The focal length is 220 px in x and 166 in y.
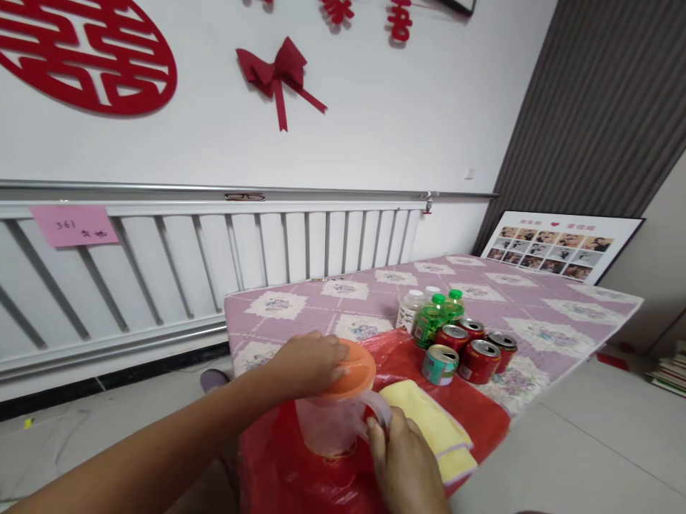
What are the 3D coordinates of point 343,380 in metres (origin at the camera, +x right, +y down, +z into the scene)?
(0.001, 0.221, 0.302)

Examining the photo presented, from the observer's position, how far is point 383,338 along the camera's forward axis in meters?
0.630

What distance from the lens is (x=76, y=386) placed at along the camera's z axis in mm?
1048

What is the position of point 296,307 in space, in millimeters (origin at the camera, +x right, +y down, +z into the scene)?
(-171, 245, 815)

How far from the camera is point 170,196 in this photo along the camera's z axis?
0.676 m

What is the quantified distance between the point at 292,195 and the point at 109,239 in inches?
24.00

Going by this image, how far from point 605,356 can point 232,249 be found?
2.035 metres

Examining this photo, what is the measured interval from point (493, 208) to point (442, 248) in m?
0.531

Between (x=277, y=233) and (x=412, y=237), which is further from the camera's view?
(x=412, y=237)

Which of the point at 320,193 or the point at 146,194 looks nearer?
the point at 146,194

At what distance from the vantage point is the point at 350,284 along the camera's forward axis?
1.024 metres

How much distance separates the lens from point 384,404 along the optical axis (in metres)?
0.281

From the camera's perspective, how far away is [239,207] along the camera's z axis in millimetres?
784

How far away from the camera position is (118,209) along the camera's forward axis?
61.9 cm

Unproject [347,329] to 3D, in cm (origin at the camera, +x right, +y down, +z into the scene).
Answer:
(1.1, 29.5, 69.2)

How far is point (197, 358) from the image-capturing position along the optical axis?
1.065 metres

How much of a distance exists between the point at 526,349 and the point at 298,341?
677 millimetres

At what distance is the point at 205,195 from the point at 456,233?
61.27 inches

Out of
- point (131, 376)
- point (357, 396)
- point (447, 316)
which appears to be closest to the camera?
point (357, 396)

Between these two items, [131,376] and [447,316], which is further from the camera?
[131,376]

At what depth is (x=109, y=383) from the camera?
35.55 inches

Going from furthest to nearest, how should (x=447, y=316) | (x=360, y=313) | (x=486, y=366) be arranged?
1. (x=360, y=313)
2. (x=447, y=316)
3. (x=486, y=366)

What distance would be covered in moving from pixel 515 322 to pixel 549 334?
0.086 meters
